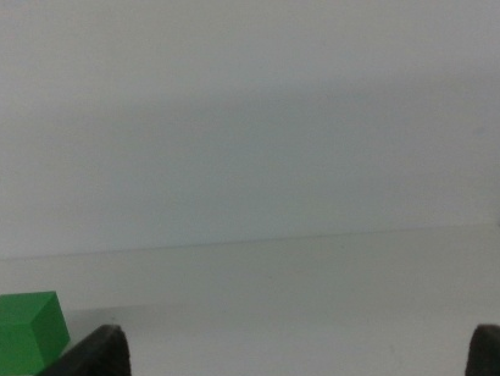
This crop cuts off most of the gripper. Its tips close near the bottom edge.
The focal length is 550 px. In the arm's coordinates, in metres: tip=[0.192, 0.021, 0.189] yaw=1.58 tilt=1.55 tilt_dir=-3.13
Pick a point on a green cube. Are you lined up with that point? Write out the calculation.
Green cube: pixel (20, 332)
Where the gripper would land if lowered straight down: below the image
Error right in the image ≈ -0.220 m
Error up in the image ≈ 0.283 m
Image right, in the arm's axes = (cos(yaw), sin(yaw)) = (cos(1.58), sin(1.58)) = (-0.009, 1.000)
Image up, in the arm's axes = (-sin(yaw), cos(yaw)) = (-1.000, -0.009)
Move = error right × image right + error up × image up = -0.220 × (-0.009, 1.000) + 0.283 × (-1.000, -0.009) = (-0.281, -0.223) m
New position = tip + move = (0.192, 0.021) + (-0.281, -0.223) = (-0.089, -0.202) m
Length of the move = √((-0.281)² + (-0.223)²) = 0.359 m
Lined up (within 0.02 m)? 0.359 ≥ 0.02, so no
